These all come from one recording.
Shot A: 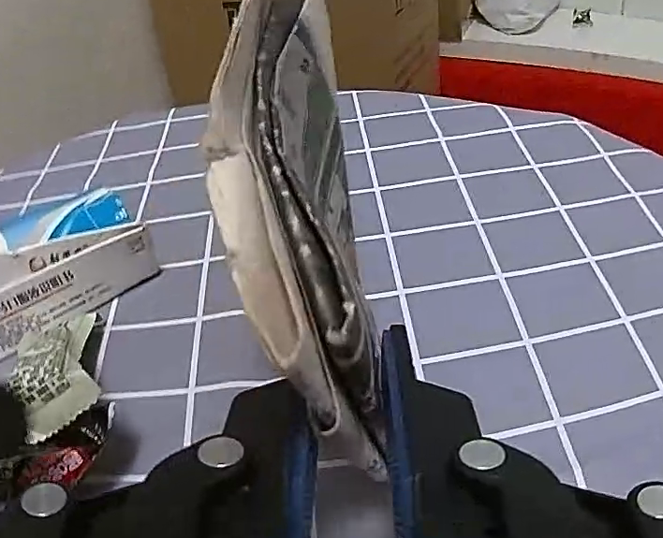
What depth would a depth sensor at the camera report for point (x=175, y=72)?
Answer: 103.7 cm
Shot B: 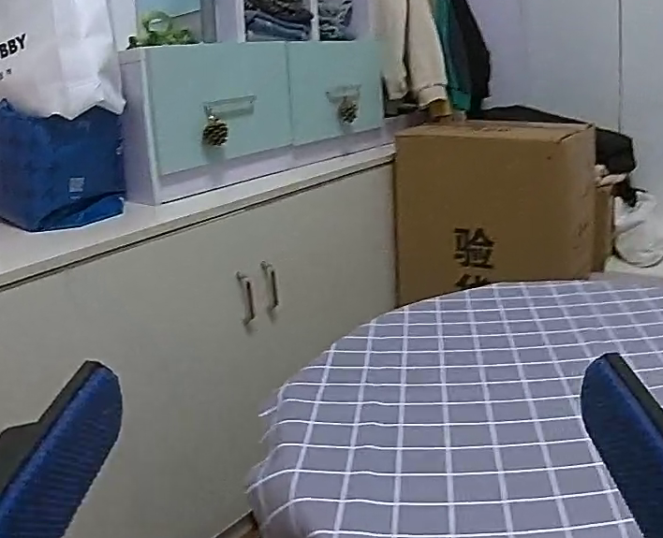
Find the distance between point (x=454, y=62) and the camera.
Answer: 152.1 cm
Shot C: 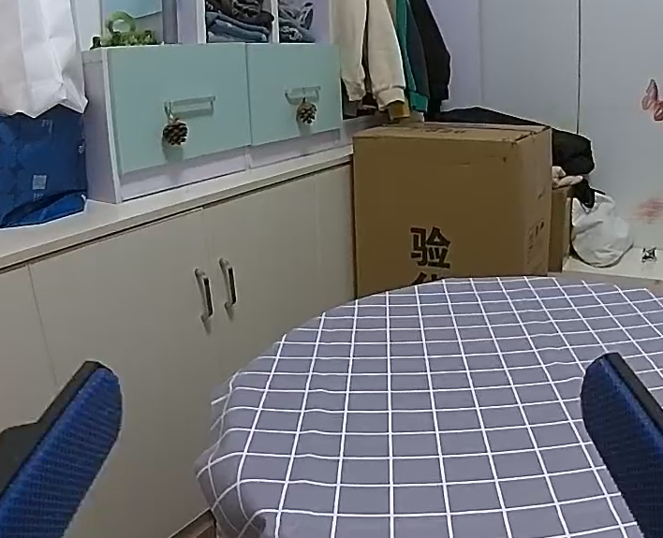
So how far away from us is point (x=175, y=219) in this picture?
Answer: 103.1 cm
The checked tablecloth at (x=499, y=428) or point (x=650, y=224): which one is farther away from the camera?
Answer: point (x=650, y=224)
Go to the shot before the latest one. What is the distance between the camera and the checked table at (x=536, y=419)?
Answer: 46.3 cm
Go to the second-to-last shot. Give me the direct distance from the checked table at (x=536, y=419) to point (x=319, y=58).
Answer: 106.4 cm
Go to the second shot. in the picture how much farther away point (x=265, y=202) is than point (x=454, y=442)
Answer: 66.4 cm
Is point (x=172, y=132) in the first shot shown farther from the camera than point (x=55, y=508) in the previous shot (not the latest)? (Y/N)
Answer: Y
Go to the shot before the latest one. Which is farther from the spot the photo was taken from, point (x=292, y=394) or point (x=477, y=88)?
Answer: point (x=477, y=88)
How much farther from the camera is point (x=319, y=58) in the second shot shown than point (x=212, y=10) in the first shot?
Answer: 39.2 cm
